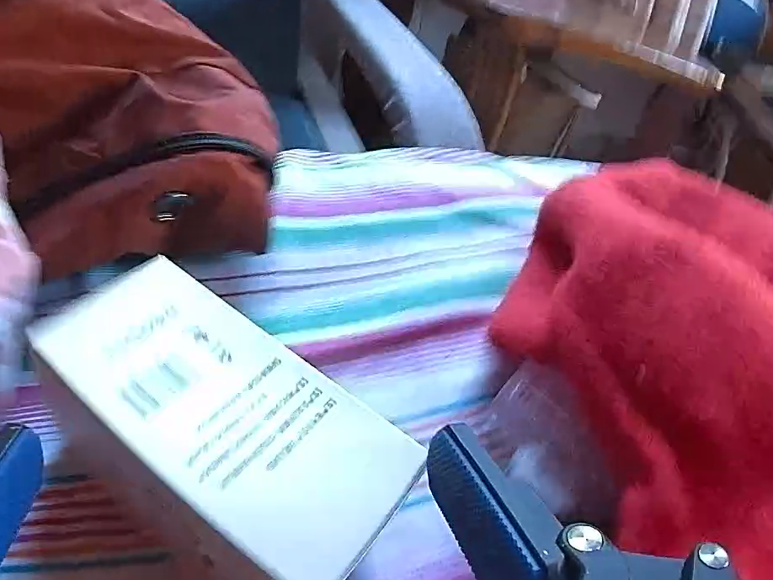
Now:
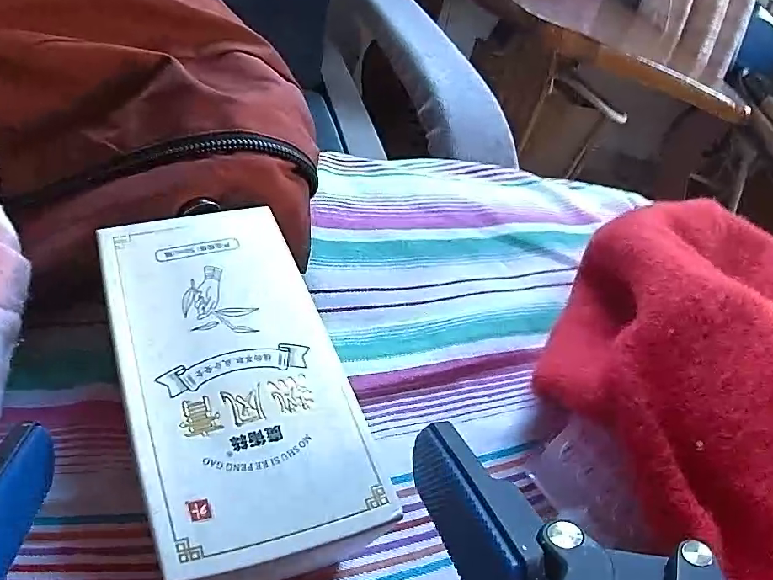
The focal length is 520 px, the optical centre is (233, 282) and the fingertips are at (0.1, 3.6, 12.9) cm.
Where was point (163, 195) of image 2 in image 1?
[138, 192]
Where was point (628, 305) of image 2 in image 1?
[575, 260]
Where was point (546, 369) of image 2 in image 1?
[499, 323]
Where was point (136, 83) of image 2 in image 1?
[111, 99]
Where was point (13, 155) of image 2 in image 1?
[13, 166]
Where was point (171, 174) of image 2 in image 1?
[143, 174]
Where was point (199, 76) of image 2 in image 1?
[166, 88]
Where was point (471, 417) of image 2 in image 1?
[431, 370]
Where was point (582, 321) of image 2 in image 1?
[535, 280]
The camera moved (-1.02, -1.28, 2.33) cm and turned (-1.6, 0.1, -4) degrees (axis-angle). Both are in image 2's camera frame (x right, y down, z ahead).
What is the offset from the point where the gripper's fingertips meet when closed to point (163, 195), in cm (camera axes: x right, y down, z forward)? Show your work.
Same point in image 1: (138, 192)
Lens distortion: small
Corrected for the turn = (138, 192) rotated by (1.6, -0.1, 4) degrees = (144, 170)
Parallax in y = 170 - 195 = -25 px
Pixels from centre = 170 - 282 = -112 px
Depth = (focal length × move down - pixels from centre × move ahead) / parallax = (520 × (-1.28) - (-112) × 2.33) / (-25) = (-665.6 - (-260.96)) / (-25) = -404.64 / (-25) = 16.2 cm
Right of the camera = (x - centre x) × depth / focal length = (163 - 233) × 16.2 / 520 = -2.2 cm
Down from the camera = (y - centre y) × depth / focal length = (195 - 282) × 16.2 / 520 = -2.7 cm
Offset = (right, down, depth) - fingertips = (-2.2, -2.7, 16.2) - (0.1, 3.6, 12.9) = (-2.3, -6.3, 3.3) cm
Would closing now pinch that exact spot? no
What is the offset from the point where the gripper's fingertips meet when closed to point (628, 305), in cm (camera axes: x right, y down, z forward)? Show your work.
Same point in image 1: (575, 260)
Lens distortion: too large to triangulate
Depth by eye ≈ 13.7 cm
Right of the camera ≈ 13.3 cm
Down from the camera ≈ 0.8 cm
Offset = (right, down, depth) - fingertips = (13.3, 0.8, 13.7) - (0.1, 3.6, 12.9) = (13.2, -2.8, 0.8) cm
Would closing now pinch that exact spot? no
